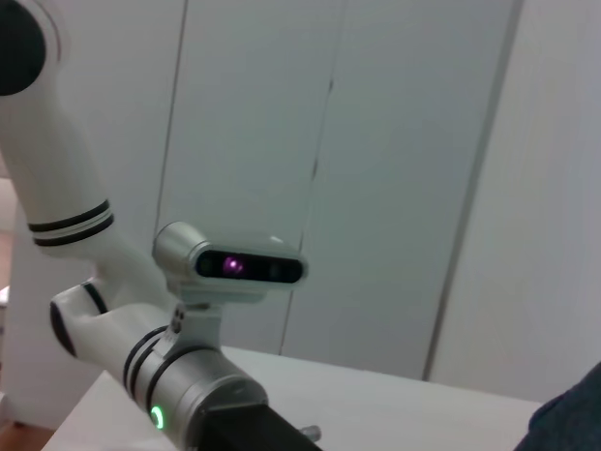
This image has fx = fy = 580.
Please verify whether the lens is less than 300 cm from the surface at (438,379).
yep
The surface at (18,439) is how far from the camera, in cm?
around 163.9 cm
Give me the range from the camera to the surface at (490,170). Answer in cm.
around 121.3 cm
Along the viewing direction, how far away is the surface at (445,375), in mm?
around 1302 mm
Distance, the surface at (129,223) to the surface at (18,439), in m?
around 0.700 m
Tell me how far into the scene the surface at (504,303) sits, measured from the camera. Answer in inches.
around 40.8 in
